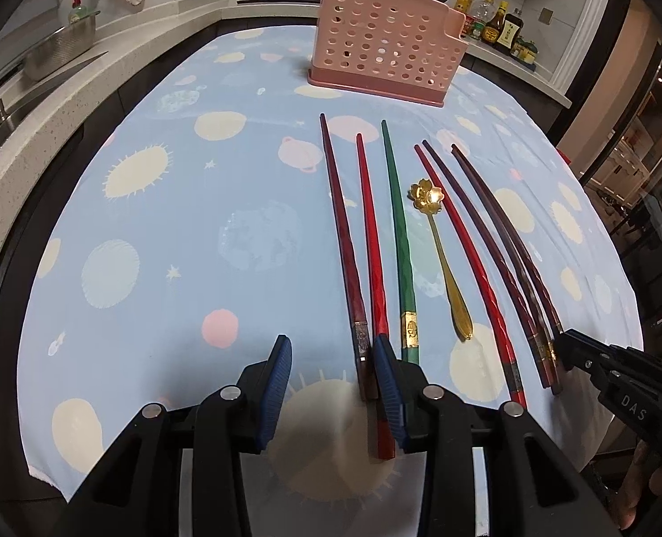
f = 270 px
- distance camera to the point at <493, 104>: 380 mm.
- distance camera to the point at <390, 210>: 182 mm.
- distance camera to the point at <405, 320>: 141 mm.
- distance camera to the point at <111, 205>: 153 mm.
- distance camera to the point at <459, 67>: 442 mm.
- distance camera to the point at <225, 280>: 140 mm.
